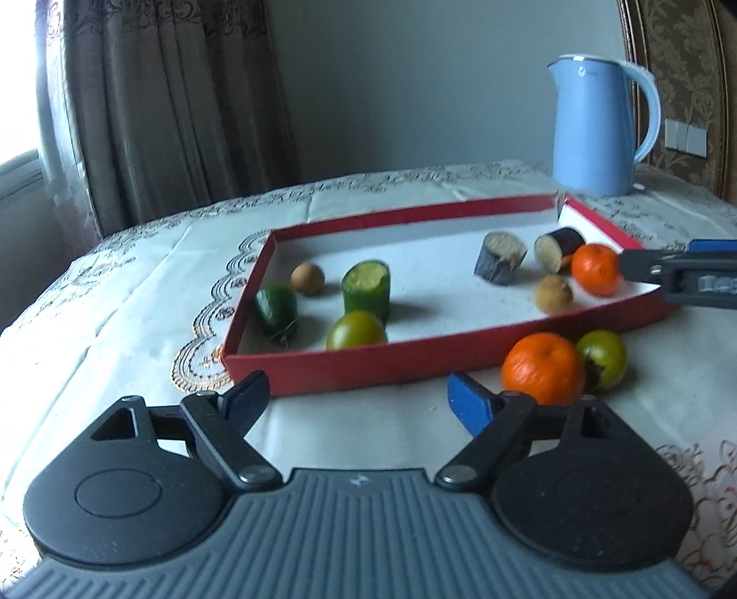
**Question:** Report the point-to-point distance between the red tray at (350, 364) and the dark green fruit at (275, 308).
(1) 13.5cm (2) 7.5cm (3) 4.2cm (4) 2.3cm
**Answer:** 2

**Question:** Could you figure out which of the tablecloth at (138, 295) and the orange at (595, 268) is farther away?
(1) the tablecloth (2) the orange
**Answer:** 1

**Question:** From the camera, how far is the green-yellow fruit at (356, 329)?
(1) 18.2cm (2) 34.8cm
**Answer:** 1

**Question:** between the small brown fruit at (307, 278) and the red tray at (350, 364) which is further from camera
(1) the small brown fruit (2) the red tray
**Answer:** 1

**Question:** Is it the dark green fruit at (275, 308) or point (266, 62) that's closer to the camera?
(1) the dark green fruit at (275, 308) (2) point (266, 62)
**Answer:** 1

**Question:** From the camera's point of view, is point (446, 96) or point (173, 85) farther away?
(1) point (446, 96) (2) point (173, 85)
**Answer:** 1

**Question:** Which of these is closer to the viewer: point (236, 147) or point (591, 157)?
(1) point (591, 157) (2) point (236, 147)
**Answer:** 1

**Question:** the depth at point (357, 245)?
(1) 33.6cm (2) 58.2cm
**Answer:** 1

